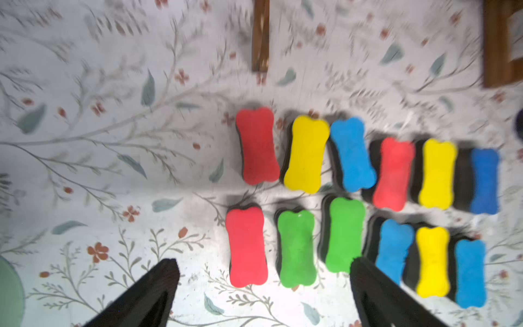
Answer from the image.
- What's the actual width across the red eraser at 255,121? I need it in centimeters. Round it. Write numbers in words.
- three centimetres
- To pick up the green eraser at 295,223, how wide is it across? I need it in centimeters. Round it. Write numbers in words.
- three centimetres
- How far away from the viewer does the blue eraser at 347,131 sit? I need it in centimeters. Round it. Write numbers in words.
- nineteen centimetres
- If you measured the green eraser at 295,223 with a tape, what would you get along its longest side? I need it in centimeters. Round it. Write numbers in words.
- seven centimetres
